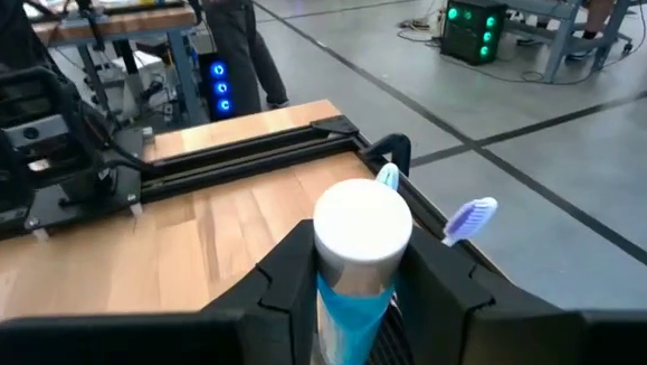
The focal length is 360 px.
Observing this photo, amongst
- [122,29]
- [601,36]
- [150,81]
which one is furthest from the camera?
[601,36]

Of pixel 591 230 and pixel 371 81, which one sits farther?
pixel 371 81

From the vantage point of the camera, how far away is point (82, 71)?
8.546ft

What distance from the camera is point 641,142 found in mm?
2036

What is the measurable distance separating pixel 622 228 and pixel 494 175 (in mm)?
561

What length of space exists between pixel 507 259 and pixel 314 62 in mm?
2467

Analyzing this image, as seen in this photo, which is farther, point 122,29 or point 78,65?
point 78,65

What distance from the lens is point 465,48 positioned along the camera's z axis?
3.065 metres

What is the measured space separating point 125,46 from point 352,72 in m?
1.784

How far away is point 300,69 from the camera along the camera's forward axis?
10.346 ft

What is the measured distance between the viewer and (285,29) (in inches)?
164.46

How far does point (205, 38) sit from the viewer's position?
2.316 m

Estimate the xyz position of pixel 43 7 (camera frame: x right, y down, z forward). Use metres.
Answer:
(-1.137, -0.709, 1.437)

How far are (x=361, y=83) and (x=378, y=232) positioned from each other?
291.7 cm

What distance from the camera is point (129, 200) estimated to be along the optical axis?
439mm

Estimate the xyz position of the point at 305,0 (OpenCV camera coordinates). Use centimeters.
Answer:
(-26.2, -267.3, 524.6)

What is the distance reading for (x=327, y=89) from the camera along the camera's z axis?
2.803m

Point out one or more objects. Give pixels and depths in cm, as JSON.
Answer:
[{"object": "little teal tube", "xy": [353, 278], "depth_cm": 8.4}]
